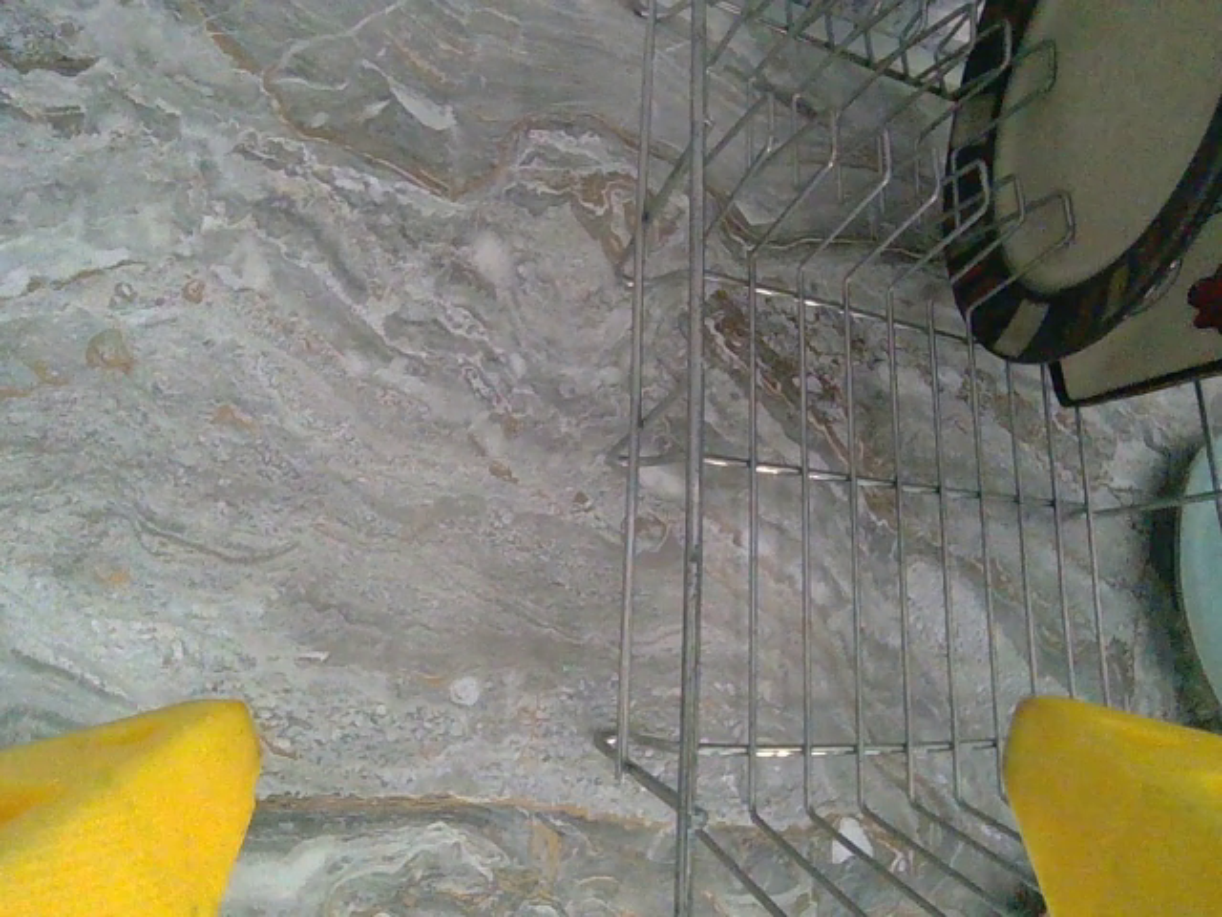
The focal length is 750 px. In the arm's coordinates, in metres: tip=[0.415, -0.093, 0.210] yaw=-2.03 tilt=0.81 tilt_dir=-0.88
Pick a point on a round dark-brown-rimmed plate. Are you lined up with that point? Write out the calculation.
Round dark-brown-rimmed plate: at (1083, 161)
Spot straight below the gripper: (420, 695)
Offset right in the image ≈ 0.224 m
Offset up in the image ≈ 0.200 m
Image right, in the arm's axes = (cos(yaw), sin(yaw)) = (cos(-2.03), sin(-2.03)) = (-0.443, -0.896)
Image up, in the arm's axes = (-sin(yaw), cos(yaw)) = (0.896, -0.443)
Move = offset right · image right + offset up · image up = 0.224 · (-0.443, -0.896) + 0.200 · (0.896, -0.443) = (0.080, -0.289) m
Target = tip + move = (0.415, -0.093) + (0.080, -0.289) = (0.495, -0.382) m
Distance to move = √(0.080² + (-0.289)²) = 0.300 m
Lined up (within 0.02 m)? 0.300 ≥ 0.02, so no
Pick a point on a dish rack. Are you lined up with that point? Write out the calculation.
Dish rack: at (884, 545)
Spot straight below the gripper: (420, 695)
Offset right in the image ≈ 0.212 m
Offset up in the image ≈ 0.066 m
Image right, in the arm's axes = (cos(yaw), sin(yaw)) = (cos(-2.03), sin(-2.03)) = (-0.443, -0.896)
Image up, in the arm's axes = (-sin(yaw), cos(yaw)) = (0.896, -0.443)
Move = offset right · image right + offset up · image up = 0.212 · (-0.443, -0.896) + 0.066 · (0.896, -0.443) = (-0.035, -0.219) m
Target = tip + move = (0.415, -0.093) + (-0.035, -0.219) = (0.380, -0.312) m
Distance to move = √((-0.035)² + (-0.219)²) = 0.222 m
Lined up (within 0.02 m)? 0.222 ≥ 0.02, so no
